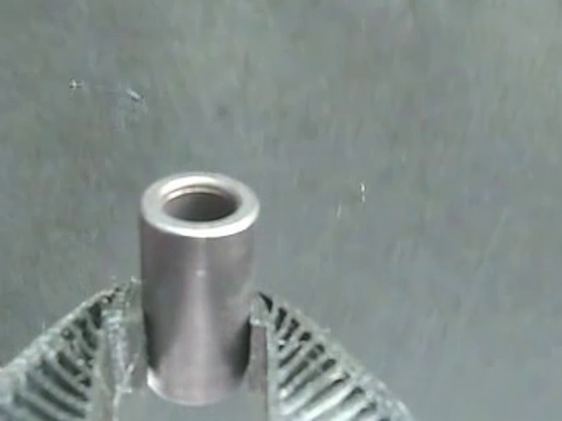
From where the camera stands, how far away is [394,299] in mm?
277

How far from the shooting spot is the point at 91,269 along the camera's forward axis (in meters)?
0.24

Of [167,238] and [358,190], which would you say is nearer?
[167,238]

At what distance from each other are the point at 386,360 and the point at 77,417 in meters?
0.20

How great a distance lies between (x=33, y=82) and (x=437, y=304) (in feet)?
0.57

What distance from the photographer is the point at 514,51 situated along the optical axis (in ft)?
0.93

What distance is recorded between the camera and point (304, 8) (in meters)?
0.26

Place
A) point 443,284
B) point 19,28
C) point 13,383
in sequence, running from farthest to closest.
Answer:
point 443,284 → point 19,28 → point 13,383

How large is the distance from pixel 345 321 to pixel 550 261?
90 mm

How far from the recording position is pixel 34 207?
233mm

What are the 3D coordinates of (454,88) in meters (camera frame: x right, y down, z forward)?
(0.066, -0.047, 0.278)

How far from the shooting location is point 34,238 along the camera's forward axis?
0.23m

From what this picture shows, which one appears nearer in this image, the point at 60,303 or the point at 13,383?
the point at 13,383

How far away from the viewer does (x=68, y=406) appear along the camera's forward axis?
95 millimetres

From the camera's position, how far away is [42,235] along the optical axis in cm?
23.4

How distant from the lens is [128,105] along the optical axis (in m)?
0.24

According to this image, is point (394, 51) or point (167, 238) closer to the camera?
point (167, 238)

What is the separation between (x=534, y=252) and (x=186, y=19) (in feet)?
0.55

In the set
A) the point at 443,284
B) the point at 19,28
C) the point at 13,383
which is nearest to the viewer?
the point at 13,383

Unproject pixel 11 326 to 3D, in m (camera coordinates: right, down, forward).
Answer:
(-0.092, 0.040, 0.233)

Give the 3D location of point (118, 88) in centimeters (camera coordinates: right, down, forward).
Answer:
(-5.6, -4.2, 23.8)

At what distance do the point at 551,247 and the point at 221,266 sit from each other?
22.0cm

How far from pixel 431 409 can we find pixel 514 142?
0.362ft
